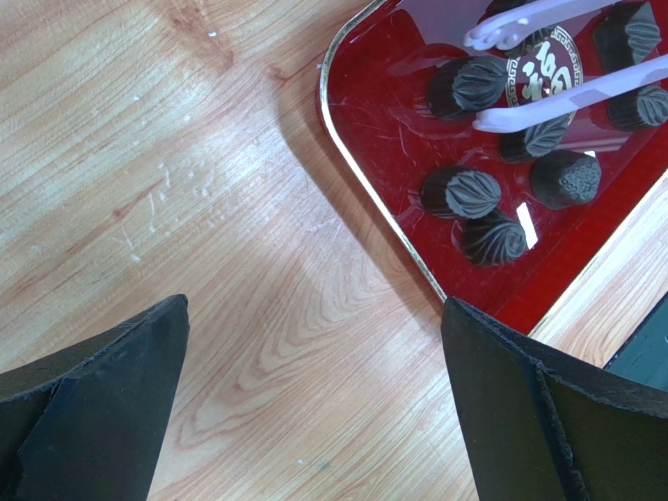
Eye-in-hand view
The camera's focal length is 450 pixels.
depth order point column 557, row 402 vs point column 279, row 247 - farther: Point column 279, row 247
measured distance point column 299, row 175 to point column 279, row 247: 30 mm
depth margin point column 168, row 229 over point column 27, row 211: 21 mm
